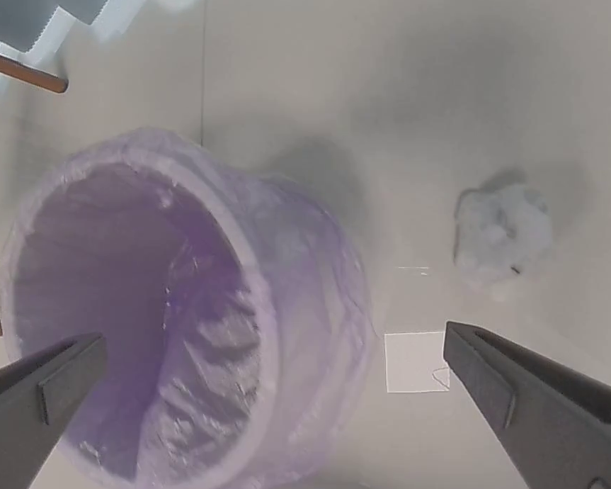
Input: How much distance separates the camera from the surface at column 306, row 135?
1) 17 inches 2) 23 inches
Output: 1) 17 inches
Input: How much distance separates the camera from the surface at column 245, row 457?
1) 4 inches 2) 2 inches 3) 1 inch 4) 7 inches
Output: 4) 7 inches
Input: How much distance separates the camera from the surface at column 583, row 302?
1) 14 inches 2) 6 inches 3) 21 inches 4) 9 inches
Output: 1) 14 inches
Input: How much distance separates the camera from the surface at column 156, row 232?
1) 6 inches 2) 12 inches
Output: 2) 12 inches
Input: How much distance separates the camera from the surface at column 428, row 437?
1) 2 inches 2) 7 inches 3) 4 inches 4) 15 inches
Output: 4) 15 inches
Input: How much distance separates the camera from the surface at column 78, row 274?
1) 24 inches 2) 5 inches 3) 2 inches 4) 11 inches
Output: 4) 11 inches
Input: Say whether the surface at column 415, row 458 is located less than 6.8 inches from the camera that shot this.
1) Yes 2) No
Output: 2) No
